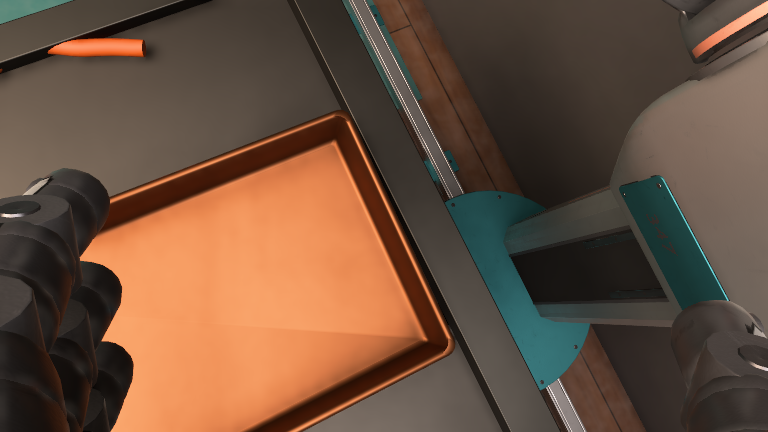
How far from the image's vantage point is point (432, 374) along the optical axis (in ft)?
1.94

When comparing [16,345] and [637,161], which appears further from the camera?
[637,161]

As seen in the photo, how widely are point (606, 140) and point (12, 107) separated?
950 millimetres

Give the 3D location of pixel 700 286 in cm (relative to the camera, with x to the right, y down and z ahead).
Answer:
(22.7, 5.1, 39.4)

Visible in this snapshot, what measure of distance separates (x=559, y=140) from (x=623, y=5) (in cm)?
36.3

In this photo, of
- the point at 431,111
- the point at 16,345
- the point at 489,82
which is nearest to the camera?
the point at 16,345

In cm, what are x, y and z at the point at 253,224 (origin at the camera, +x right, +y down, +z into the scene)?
(-13.7, 0.9, 57.6)

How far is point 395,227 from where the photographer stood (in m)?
0.53

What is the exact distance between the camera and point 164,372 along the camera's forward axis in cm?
53.8

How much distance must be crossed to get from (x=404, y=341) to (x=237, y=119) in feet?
0.98

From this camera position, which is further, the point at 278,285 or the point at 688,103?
the point at 278,285

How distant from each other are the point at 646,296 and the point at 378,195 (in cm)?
47.0

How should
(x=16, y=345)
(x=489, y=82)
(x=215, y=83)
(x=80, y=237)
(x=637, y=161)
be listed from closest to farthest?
(x=16, y=345), (x=80, y=237), (x=637, y=161), (x=215, y=83), (x=489, y=82)

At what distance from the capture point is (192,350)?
1.790ft

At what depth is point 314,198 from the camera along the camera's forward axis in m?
0.59

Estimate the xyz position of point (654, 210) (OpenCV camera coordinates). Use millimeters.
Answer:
(200, -4, 407)

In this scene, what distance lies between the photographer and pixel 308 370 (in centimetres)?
56.2

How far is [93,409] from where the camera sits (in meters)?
0.12

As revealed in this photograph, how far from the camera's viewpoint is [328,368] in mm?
565

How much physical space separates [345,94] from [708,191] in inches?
14.45

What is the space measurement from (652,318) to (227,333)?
0.60 metres

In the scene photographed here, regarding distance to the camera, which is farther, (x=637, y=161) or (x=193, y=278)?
(x=193, y=278)

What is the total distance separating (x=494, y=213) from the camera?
1168mm
